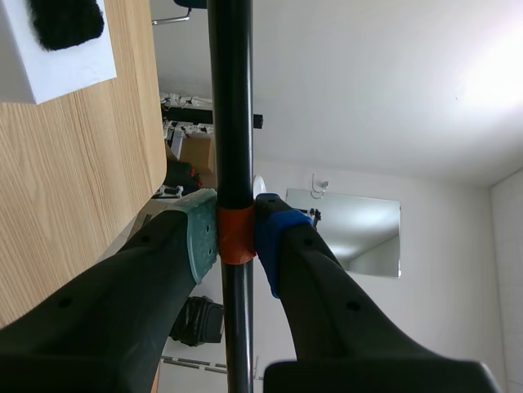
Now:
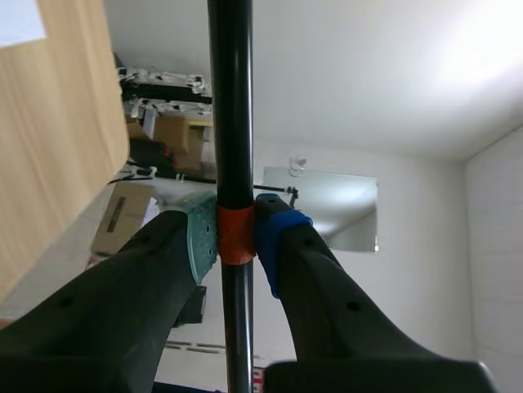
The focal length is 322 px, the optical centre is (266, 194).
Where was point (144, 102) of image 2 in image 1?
[173, 124]
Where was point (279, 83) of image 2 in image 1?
[303, 108]
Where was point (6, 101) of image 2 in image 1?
[75, 129]
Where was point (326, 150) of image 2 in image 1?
[348, 172]
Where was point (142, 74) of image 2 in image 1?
[173, 99]
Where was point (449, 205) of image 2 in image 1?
[476, 231]
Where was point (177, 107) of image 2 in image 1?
[204, 129]
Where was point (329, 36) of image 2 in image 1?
[353, 63]
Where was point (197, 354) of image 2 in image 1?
[215, 374]
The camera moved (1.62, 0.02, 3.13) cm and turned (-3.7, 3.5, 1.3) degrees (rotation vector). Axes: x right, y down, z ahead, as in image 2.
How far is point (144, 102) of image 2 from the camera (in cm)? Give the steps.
Same point in image 1: (173, 124)
Lens distortion: small
Corrected for the turn = (173, 124) rotated by (3.7, -3.5, -1.3) degrees = (148, 103)
Disparity in x = 148 - 144 = 4 px, too small to triangulate
Depth by eye ≈ 192.7 cm
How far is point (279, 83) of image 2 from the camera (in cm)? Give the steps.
Same point in image 1: (303, 108)
Lens distortion: small
Corrected for the turn = (303, 108) rotated by (3.7, -3.5, -1.3) degrees = (281, 85)
Disparity in x = 281 - 279 = 2 px, too small to triangulate
Depth by eye ≈ 188.4 cm
